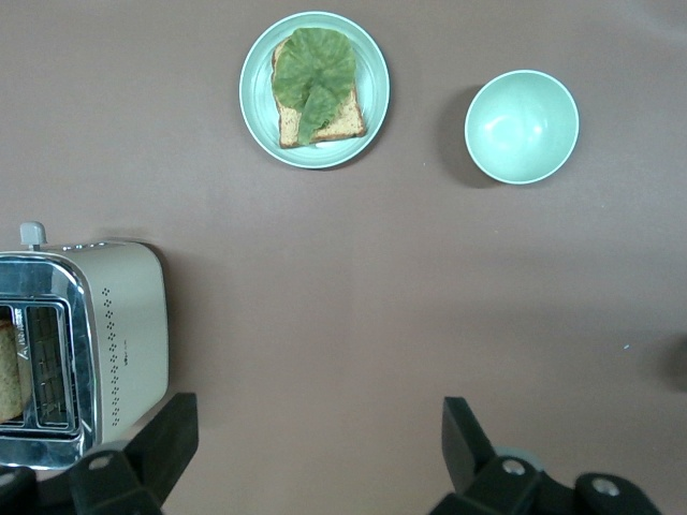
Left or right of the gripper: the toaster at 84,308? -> left
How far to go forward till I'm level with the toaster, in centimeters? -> approx. 27.5cm
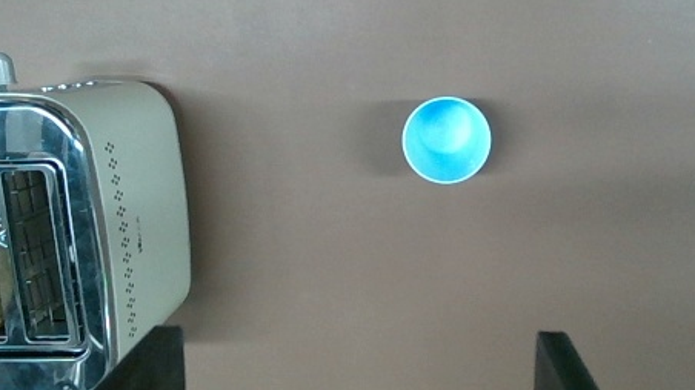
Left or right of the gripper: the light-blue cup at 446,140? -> right
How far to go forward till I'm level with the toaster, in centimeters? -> approx. 27.8cm
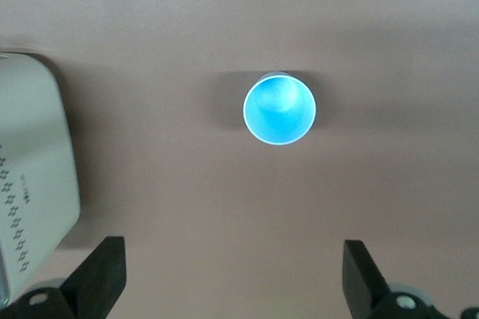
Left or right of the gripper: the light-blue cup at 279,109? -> right
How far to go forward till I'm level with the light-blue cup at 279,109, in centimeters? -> approx. 31.9cm
